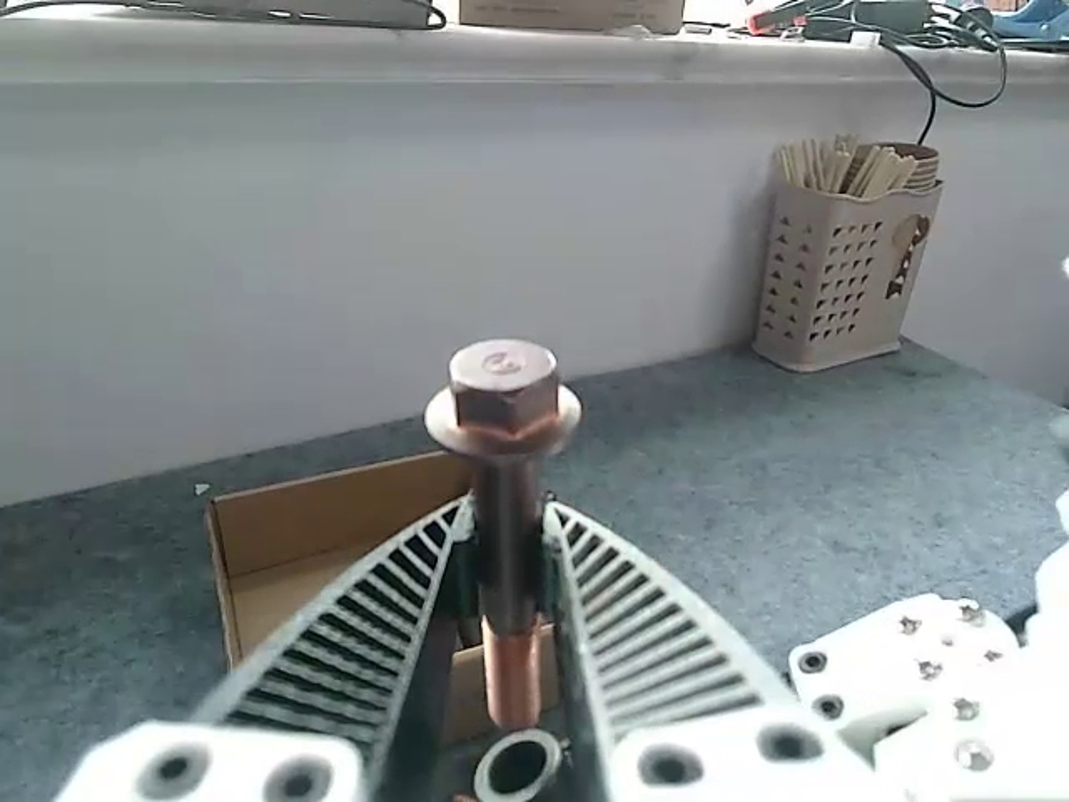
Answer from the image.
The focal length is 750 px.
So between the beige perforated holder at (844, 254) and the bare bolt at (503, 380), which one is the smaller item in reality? The bare bolt.
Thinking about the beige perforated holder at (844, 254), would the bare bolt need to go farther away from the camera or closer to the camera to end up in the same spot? Farther.
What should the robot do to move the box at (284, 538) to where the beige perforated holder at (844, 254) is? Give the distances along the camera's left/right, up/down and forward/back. Right: 39.7 cm; up: 19.8 cm; forward: 22.7 cm.
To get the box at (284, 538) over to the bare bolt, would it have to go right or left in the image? Right.
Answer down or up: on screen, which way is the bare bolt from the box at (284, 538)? Up.
